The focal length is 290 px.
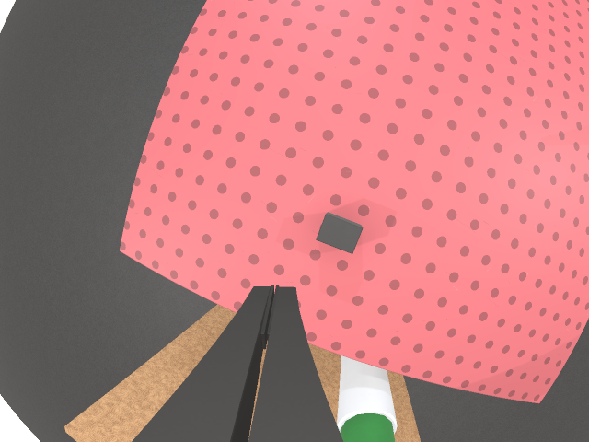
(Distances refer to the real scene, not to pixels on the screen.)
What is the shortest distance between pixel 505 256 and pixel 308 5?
1.398 feet

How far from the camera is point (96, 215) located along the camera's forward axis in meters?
1.406

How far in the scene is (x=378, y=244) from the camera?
332 millimetres

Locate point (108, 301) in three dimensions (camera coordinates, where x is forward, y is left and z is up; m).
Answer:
(1.441, 1.121, -0.484)

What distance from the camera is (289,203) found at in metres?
0.347

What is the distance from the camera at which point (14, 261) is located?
1.663 metres

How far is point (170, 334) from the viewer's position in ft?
4.500

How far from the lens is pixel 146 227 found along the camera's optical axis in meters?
0.386

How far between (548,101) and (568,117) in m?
0.043

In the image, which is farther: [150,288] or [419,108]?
[150,288]

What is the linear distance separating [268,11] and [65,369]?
2.737m

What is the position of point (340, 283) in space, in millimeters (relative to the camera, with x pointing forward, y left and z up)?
(344, -56, -76)

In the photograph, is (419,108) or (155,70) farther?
(155,70)

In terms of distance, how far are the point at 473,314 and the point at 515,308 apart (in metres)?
0.071

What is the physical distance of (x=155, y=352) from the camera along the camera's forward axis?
1.405 m

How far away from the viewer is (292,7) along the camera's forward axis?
324 mm
